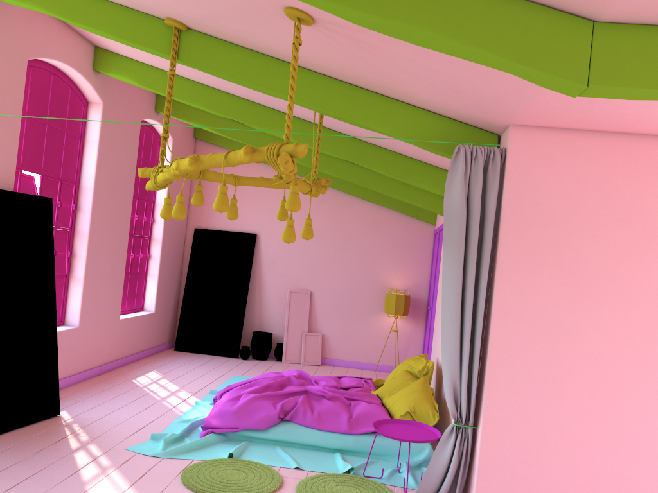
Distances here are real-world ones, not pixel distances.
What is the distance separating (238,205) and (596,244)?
24.2 feet

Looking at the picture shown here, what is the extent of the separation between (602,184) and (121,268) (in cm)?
639

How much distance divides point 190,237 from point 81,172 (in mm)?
3437

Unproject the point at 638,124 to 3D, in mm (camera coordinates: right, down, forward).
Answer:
(2007, -837, 3697)

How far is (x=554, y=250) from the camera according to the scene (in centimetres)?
397

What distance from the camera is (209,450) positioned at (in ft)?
17.1

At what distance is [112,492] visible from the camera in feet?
13.7

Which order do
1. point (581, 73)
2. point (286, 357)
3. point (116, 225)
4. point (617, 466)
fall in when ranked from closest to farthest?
point (581, 73) < point (617, 466) < point (116, 225) < point (286, 357)

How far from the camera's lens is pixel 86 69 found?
669cm

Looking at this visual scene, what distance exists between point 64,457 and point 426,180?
4450mm

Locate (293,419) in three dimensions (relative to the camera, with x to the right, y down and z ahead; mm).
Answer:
(-355, 1658, 5670)

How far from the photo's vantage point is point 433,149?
14.4 feet

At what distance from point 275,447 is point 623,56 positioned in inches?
176

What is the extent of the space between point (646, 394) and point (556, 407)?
61 centimetres

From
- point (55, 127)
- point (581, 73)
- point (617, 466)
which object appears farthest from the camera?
point (55, 127)

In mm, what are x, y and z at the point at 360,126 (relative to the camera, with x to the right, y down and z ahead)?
(255, -1012, 4562)

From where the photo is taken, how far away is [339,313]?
10.1m

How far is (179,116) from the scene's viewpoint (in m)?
8.59

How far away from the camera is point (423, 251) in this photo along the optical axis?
10020 mm

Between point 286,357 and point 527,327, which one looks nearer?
point 527,327

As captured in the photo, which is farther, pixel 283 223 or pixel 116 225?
pixel 283 223

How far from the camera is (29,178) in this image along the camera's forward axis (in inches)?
249

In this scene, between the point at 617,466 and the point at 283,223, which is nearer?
the point at 617,466
